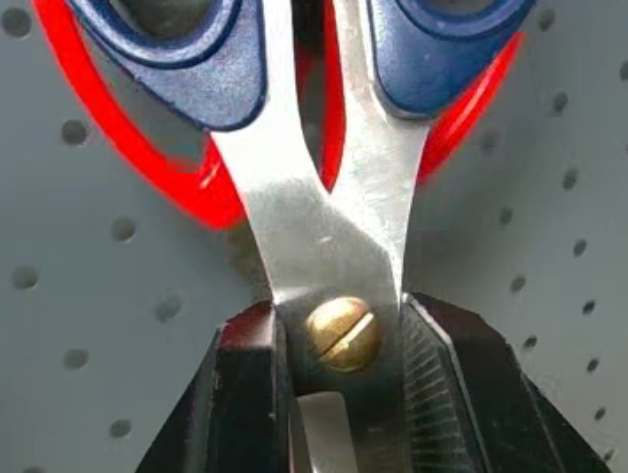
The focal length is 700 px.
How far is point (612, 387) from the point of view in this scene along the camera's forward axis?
272mm

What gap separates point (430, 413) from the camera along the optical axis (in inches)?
3.25

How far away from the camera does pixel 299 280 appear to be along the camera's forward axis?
93 mm

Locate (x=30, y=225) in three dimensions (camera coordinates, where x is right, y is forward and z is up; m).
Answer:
(-0.066, 0.159, 0.002)

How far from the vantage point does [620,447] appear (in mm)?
287

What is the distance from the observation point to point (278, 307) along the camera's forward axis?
93 mm

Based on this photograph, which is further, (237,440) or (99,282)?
(99,282)

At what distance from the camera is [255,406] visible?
0.073 metres

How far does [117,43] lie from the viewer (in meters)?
0.083

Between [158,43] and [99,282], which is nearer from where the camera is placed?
[158,43]

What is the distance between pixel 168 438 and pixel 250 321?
21 mm

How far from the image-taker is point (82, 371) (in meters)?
0.177

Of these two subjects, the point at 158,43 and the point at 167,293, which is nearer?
the point at 158,43

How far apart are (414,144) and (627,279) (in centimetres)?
18.8

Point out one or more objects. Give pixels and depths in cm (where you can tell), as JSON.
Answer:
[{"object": "red-handled scissors", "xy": [158, 162]}, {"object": "blue-handled scissors", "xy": [345, 186], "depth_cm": 9.2}]

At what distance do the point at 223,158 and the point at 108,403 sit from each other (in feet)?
0.387

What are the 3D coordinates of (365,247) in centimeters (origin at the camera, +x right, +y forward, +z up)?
(0.7, 9.3, -0.2)

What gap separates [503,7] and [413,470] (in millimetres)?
61
